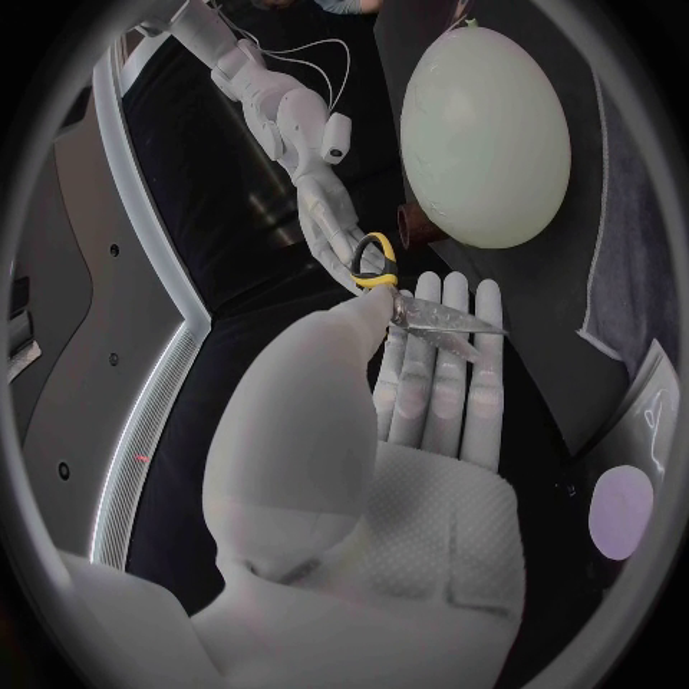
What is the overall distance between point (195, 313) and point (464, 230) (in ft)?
6.06

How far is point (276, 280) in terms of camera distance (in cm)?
136.3

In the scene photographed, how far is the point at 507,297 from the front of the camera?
242mm

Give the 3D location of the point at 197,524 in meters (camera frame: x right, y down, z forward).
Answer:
(-0.592, 0.574, 0.506)

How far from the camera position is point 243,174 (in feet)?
3.05

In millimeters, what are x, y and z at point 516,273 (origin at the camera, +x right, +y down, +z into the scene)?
(247, -83, 211)

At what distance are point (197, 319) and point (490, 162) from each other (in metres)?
1.87

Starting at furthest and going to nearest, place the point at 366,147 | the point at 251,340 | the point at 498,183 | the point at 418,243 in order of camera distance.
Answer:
the point at 251,340 > the point at 366,147 > the point at 418,243 > the point at 498,183

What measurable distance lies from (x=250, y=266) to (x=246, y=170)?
1.814 feet

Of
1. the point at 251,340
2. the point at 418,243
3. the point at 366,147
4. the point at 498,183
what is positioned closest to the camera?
the point at 498,183

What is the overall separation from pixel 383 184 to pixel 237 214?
3.147 feet

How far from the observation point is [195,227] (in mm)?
1091

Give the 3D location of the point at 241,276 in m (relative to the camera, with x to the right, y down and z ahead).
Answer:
(-0.806, -0.423, 1.334)

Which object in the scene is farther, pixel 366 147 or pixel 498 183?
pixel 366 147

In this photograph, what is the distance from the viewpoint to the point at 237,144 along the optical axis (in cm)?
81.9

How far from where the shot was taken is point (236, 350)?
1.12 metres

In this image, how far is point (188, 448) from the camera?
754 millimetres

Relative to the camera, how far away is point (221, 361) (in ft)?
3.64

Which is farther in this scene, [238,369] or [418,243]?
[238,369]

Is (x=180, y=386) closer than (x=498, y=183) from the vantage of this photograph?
No

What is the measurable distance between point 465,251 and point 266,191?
1177 millimetres

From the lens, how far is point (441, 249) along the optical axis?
1.491 feet

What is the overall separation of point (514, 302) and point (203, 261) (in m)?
1.80
